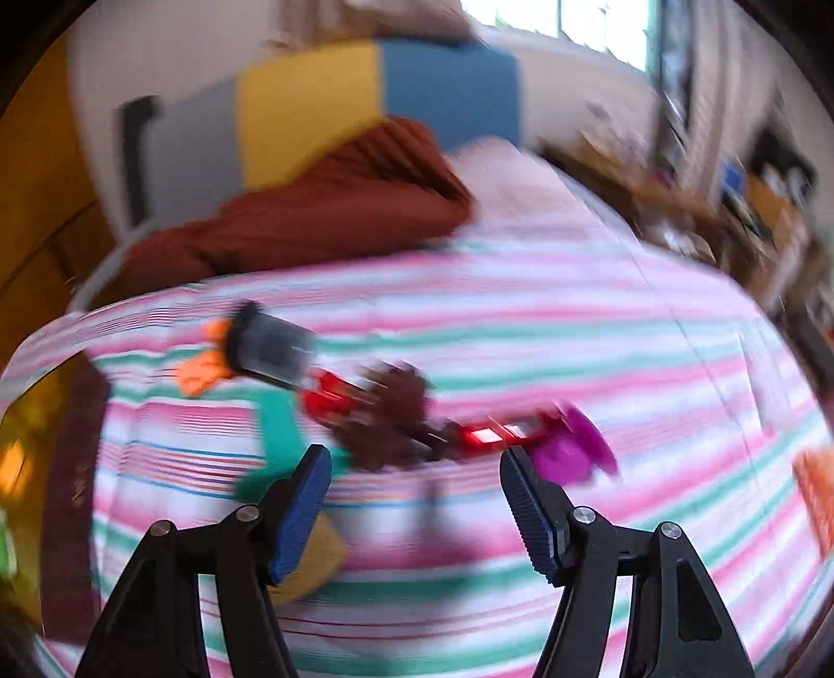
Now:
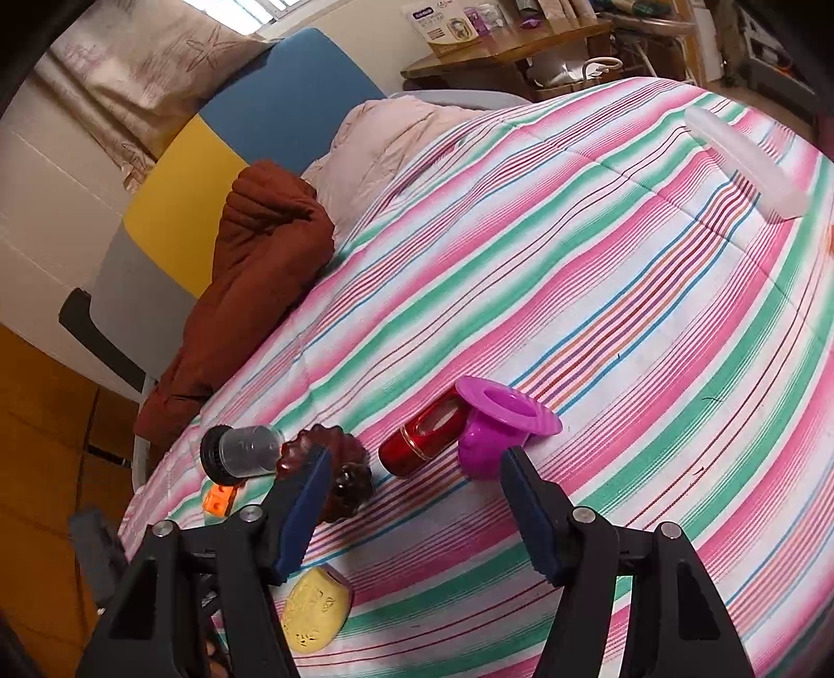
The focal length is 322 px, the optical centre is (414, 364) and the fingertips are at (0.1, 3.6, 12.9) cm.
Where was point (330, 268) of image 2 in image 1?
[428, 247]
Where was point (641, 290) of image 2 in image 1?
[673, 420]
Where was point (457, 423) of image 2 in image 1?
[540, 437]
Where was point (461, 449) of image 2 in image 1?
[544, 457]
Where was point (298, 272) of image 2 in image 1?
[415, 232]
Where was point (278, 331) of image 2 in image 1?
[348, 264]
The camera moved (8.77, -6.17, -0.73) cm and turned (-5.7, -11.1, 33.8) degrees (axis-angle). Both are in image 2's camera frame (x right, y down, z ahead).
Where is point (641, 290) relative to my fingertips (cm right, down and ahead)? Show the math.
Same point in image 1: (673, 420)
Lens distortion: too large to triangulate
Estimated depth ≈ 15.5 cm
Right of the camera ≈ 13.8 cm
Down from the camera ≈ -4.5 cm
From the fingertips = (right, down, depth) - fingertips = (13.8, -4.5, 15.5) - (0.1, 3.6, 12.9) = (13.7, -8.1, 2.6) cm
Between the fingers? no
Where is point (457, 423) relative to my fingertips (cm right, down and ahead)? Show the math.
Same point in image 1: (540, 437)
Lens distortion: small
Without the rotation = (540, 437) rotated by (5.7, 11.1, -33.8) degrees = (627, 302)
Parallax in x = 627 - 457 = 170 px
Pixels from centre = 627 - 414 = 213 px
Depth = (focal length × move right - pixels from centre × move ahead) / parallax = (322 × 8.77 - 213 × (-0.73)) / 170 = (2823.94 - (-155.49)) / 170 = 2979.43 / 170 = 17.5 cm
Right of the camera = (x - centre x) × depth / focal length = (457 - 414) × 17.5 / 322 = 2.3 cm
Down from the camera = (y - centre y) × depth / focal length = (423 - 364) × 17.5 / 322 = 3.2 cm
From the fingertips = (right, down, depth) - fingertips = (2.3, 3.2, 17.5) - (0.1, 3.6, 12.9) = (2.2, -0.4, 4.6) cm
Between the fingers? no
